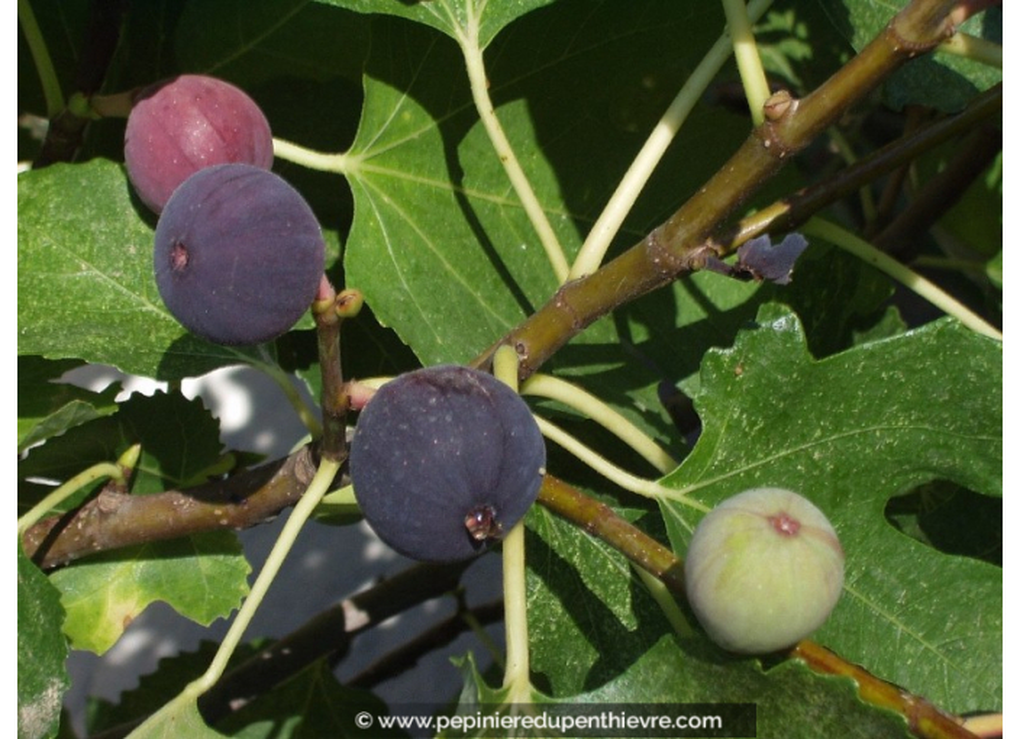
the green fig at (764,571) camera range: 14.6 inches
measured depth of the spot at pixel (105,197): 19.9 inches
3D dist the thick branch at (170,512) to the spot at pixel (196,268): 4.7 inches
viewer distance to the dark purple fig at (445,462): 14.6 inches
